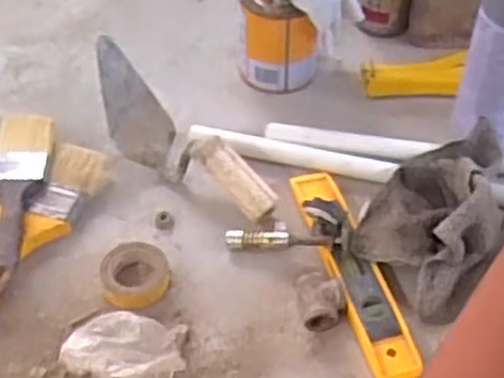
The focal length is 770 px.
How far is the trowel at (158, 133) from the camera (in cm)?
71.3
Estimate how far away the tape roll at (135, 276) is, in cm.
63.9
